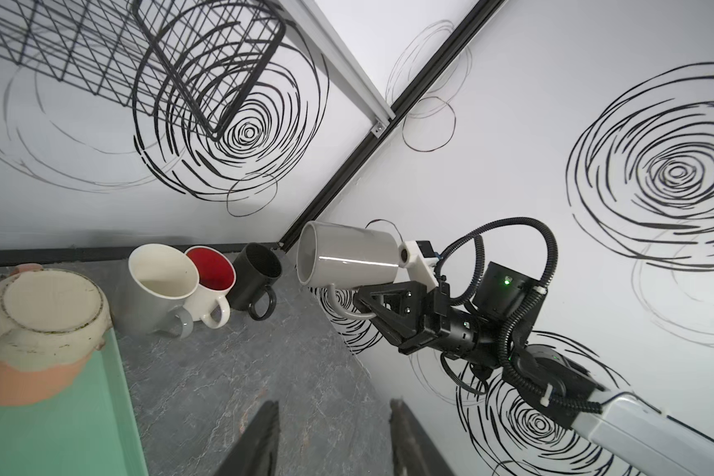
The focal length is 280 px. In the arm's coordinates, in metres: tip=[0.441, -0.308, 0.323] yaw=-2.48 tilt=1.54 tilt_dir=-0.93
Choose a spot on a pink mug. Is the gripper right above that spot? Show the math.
Pink mug: pixel (34, 336)
Going straight down, the gripper lands: below the picture
Error right in the picture ≈ -0.139 m
Error up in the picture ≈ 0.107 m
Picture right, in the arm's axes = (cos(yaw), sin(yaw)) = (cos(-2.48), sin(-2.48)) = (-0.789, -0.614)
Picture up, in the arm's axes = (-sin(yaw), cos(yaw)) = (0.614, -0.789)
Move = error right · picture right + error up · picture up = -0.139 · (-0.789, -0.614) + 0.107 · (0.614, -0.789) = (0.175, 0.001) m
New position = tip + move = (0.441, -0.308) + (0.175, 0.001) = (0.616, -0.307) m
Distance to move = √(0.175² + 0.001²) = 0.175 m
Lined up (within 0.02 m)? 0.175 ≥ 0.02, so no
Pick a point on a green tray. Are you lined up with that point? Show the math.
Green tray: pixel (47, 452)
Going straight down, the gripper lands: below the picture
Error right in the picture ≈ -0.084 m
Error up in the picture ≈ 0.079 m
Picture right, in the arm's axes = (cos(yaw), sin(yaw)) = (cos(-2.48), sin(-2.48)) = (-0.789, -0.614)
Picture up, in the arm's axes = (-sin(yaw), cos(yaw)) = (0.614, -0.789)
Move = error right · picture right + error up · picture up = -0.084 · (-0.789, -0.614) + 0.079 · (0.614, -0.789) = (0.115, -0.011) m
New position = tip + move = (0.441, -0.308) + (0.115, -0.011) = (0.556, -0.319) m
Distance to move = √(0.115² + (-0.011)²) = 0.116 m
Lined up (within 0.02 m)? 0.116 ≥ 0.02, so no
